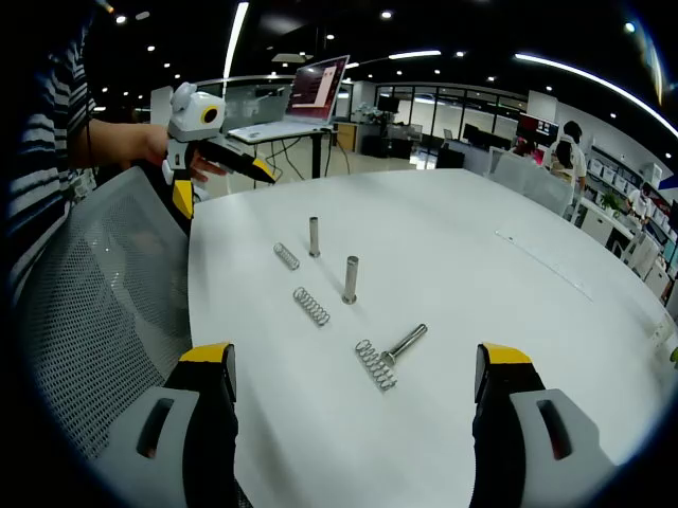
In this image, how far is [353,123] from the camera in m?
4.835

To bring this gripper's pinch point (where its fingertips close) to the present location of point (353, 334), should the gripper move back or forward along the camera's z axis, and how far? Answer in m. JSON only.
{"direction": "forward", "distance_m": 0.086}

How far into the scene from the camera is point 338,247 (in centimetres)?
34.2

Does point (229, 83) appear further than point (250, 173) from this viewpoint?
Yes

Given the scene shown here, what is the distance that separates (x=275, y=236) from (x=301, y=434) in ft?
0.979

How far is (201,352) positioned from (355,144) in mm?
5612

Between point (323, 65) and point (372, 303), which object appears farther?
point (323, 65)

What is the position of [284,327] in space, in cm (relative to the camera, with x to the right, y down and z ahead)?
(-6.4, 7.8, 21.3)

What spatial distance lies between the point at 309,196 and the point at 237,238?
0.737 feet

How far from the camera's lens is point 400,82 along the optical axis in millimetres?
4612

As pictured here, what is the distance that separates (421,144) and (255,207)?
18.826 ft

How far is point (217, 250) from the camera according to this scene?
0.318 meters

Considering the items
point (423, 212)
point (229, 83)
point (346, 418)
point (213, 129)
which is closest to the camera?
point (346, 418)

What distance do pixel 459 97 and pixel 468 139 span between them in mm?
1247

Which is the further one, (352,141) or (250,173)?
(352,141)

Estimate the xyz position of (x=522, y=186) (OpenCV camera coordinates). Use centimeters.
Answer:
(92.0, -33.6, 88.0)

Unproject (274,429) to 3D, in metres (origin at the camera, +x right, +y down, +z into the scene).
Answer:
(-0.056, 0.137, 0.125)

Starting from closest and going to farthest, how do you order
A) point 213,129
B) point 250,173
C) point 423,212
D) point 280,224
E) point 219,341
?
point 219,341
point 213,129
point 250,173
point 280,224
point 423,212

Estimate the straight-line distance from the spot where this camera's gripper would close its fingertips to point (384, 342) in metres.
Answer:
0.090

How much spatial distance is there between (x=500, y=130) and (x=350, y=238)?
223.46 inches

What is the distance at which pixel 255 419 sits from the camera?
129 millimetres

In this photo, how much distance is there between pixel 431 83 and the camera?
425.7cm

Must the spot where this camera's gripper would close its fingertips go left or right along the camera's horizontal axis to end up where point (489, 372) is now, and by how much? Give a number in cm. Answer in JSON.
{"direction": "right", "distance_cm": 4.7}

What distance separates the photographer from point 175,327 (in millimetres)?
199

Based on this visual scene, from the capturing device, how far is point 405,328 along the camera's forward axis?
0.219 meters

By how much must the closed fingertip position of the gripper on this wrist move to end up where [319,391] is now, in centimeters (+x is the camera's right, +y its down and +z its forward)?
(-2.7, 5.4, 3.3)

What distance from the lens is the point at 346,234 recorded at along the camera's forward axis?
0.378m
